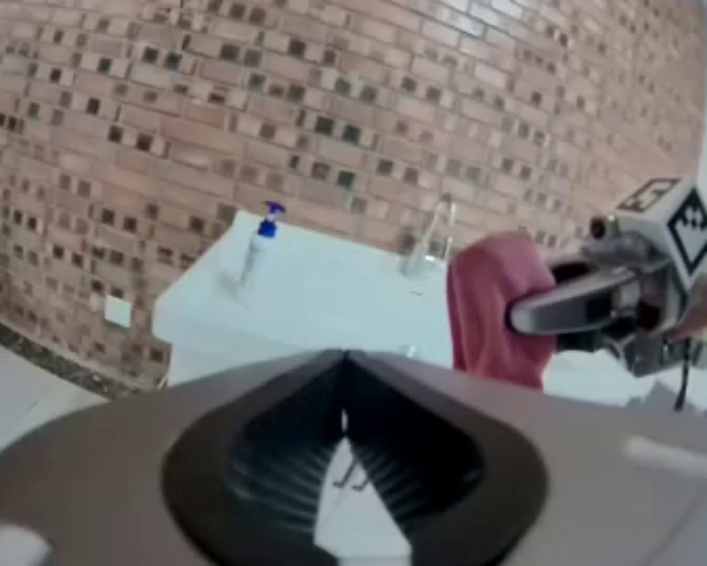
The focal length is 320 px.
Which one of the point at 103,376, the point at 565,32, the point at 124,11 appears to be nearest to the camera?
the point at 124,11

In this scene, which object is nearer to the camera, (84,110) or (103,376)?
(84,110)

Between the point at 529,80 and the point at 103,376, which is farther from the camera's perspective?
the point at 103,376

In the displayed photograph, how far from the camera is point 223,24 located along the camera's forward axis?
24.28 inches

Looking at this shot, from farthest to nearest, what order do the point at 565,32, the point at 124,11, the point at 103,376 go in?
1. the point at 103,376
2. the point at 565,32
3. the point at 124,11

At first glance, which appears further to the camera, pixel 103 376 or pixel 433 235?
pixel 103 376

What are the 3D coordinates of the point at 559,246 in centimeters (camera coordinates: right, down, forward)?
(73.6, -10.1, 103.1)

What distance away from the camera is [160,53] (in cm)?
62.2

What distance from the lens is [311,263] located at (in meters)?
0.807

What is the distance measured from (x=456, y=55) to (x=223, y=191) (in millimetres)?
784

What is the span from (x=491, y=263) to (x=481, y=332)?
0.053 m

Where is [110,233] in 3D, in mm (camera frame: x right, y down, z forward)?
(-735, -114, 804)

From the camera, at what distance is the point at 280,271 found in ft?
2.212

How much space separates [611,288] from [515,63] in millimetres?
930

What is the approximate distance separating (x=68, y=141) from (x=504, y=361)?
115.1 centimetres

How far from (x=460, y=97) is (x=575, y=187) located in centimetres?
54.7

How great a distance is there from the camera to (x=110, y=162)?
721mm

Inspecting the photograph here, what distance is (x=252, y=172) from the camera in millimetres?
793

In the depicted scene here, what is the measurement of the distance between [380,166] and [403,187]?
0.302ft

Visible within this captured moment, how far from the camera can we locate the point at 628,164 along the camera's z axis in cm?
95.7

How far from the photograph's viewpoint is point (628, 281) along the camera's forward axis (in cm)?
19.7

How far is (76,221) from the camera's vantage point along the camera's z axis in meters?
0.773

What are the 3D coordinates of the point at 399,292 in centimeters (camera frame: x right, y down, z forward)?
(11.9, 2.6, 82.6)
